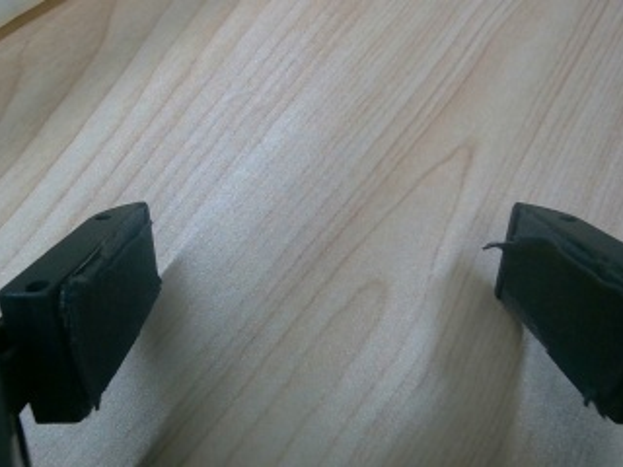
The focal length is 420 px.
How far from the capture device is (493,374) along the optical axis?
94mm

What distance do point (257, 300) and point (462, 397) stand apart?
5.0 cm

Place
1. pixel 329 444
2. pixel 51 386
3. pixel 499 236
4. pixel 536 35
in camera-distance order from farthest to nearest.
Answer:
1. pixel 536 35
2. pixel 499 236
3. pixel 329 444
4. pixel 51 386

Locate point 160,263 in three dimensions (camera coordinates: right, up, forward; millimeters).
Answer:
(-37, -7, 102)

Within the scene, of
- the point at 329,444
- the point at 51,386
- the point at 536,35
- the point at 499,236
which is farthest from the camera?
the point at 536,35

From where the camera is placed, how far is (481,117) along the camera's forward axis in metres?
0.124

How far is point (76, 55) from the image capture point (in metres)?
0.129

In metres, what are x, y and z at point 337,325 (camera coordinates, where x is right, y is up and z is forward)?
(0.006, -0.021, 0.097)

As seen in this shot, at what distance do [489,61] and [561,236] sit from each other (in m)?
0.081

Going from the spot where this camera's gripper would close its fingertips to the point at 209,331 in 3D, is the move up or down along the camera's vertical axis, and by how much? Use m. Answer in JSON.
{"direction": "down", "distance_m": 0.020}

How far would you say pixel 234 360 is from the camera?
93 millimetres

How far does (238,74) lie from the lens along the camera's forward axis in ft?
0.419

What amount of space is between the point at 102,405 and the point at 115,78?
0.306ft

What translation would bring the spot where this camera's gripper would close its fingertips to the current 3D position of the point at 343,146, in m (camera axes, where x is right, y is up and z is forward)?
(0.003, 0.026, 0.006)

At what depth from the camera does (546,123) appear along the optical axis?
0.405 feet

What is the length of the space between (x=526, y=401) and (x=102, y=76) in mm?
142

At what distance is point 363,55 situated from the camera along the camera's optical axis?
13.3cm

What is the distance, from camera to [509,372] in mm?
94

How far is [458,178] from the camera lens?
0.115 m

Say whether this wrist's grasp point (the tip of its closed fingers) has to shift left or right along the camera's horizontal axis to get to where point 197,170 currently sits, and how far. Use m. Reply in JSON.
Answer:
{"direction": "left", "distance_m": 0.037}

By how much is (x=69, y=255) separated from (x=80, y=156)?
0.060 meters

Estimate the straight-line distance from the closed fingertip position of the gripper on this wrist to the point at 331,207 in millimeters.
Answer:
9

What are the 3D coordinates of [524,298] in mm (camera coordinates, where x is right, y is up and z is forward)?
(42, -13, 85)

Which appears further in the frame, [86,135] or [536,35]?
[536,35]

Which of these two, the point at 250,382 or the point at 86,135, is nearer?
the point at 250,382

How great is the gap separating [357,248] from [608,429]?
65mm

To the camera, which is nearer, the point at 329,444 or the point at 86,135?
the point at 329,444
